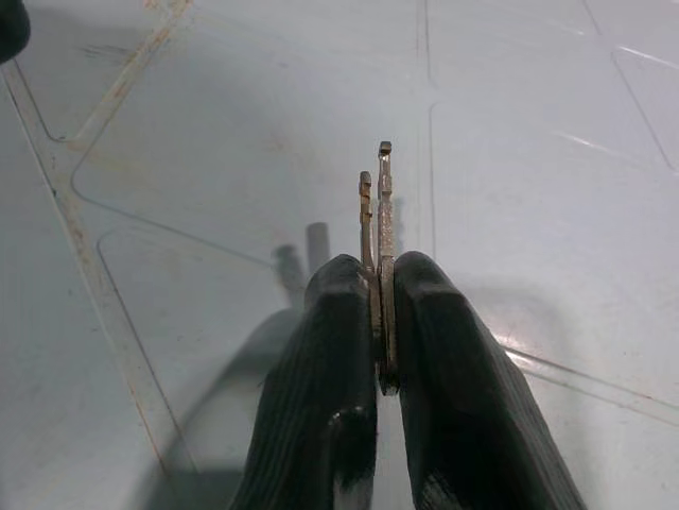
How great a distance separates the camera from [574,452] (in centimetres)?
10.3

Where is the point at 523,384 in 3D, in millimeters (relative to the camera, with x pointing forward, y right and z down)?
(67, 29, 21)

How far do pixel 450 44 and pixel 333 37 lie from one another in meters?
0.06

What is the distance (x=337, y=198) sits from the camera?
135 mm

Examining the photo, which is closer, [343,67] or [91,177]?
[91,177]

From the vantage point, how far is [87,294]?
4.07 inches

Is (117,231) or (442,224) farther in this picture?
(442,224)

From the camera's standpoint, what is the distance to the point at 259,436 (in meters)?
0.06

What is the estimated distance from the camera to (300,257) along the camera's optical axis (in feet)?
0.39

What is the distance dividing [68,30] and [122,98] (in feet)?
0.14

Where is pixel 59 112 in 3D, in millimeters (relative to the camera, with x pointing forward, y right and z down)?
(132, -85, -43)

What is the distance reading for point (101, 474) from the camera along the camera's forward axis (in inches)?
3.40

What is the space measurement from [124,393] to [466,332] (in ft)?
0.24

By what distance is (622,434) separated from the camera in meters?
0.11

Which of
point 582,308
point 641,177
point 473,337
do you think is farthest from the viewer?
point 641,177

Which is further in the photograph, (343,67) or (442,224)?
(343,67)

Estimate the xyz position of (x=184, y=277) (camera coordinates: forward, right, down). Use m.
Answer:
(0.110, -0.039, 0.007)

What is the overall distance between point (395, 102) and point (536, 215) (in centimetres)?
6.9

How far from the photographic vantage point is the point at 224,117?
14.6 cm

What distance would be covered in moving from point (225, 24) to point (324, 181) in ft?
0.30

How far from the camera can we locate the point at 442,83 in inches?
7.33

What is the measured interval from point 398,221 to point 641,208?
0.10 m

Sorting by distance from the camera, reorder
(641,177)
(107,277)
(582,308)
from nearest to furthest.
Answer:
(107,277) < (582,308) < (641,177)
